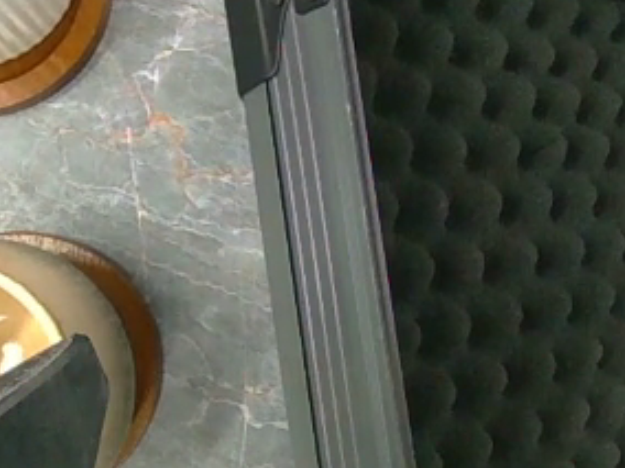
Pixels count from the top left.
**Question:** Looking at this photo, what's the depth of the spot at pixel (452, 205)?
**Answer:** 26.7 cm

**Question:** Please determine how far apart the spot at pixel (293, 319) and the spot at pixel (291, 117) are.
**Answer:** 4.8 cm

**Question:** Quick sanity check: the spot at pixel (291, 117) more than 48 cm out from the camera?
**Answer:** No

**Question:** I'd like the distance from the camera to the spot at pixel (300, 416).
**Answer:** 22.8 cm

